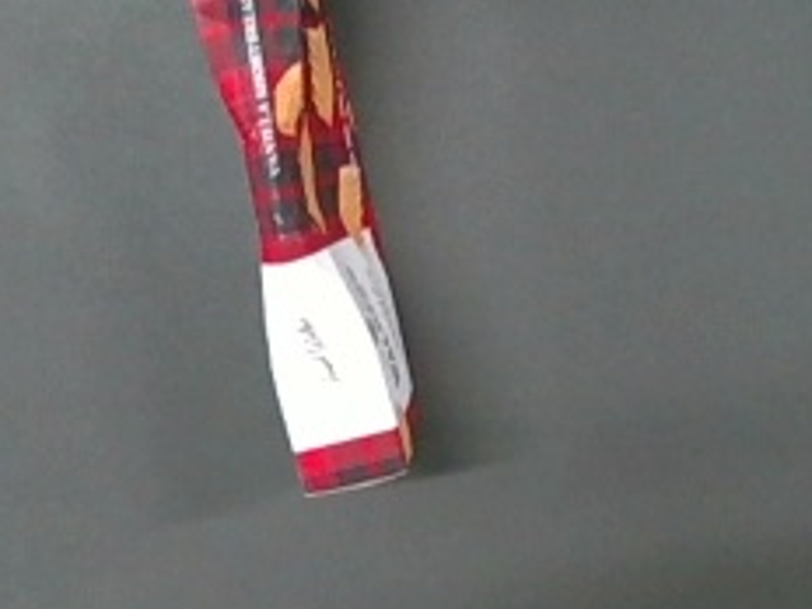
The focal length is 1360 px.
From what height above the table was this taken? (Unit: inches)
The camera is at 24 inches.
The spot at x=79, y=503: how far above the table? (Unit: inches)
It's 0 inches up.
